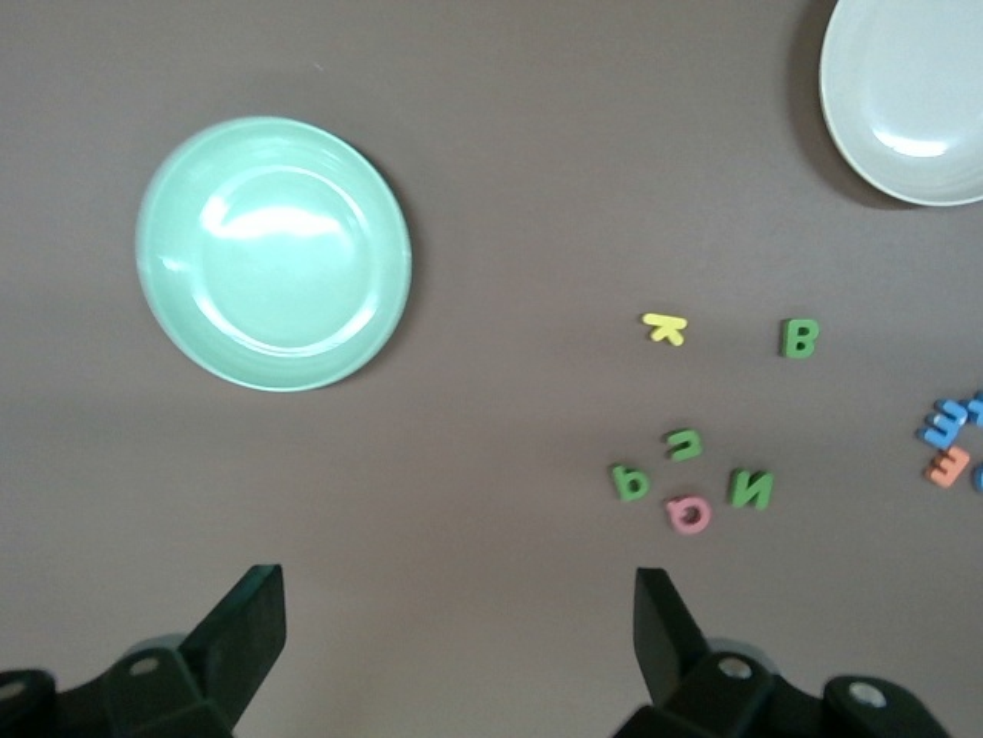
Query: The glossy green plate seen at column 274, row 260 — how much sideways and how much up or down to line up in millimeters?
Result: 162 to the left, 125 up
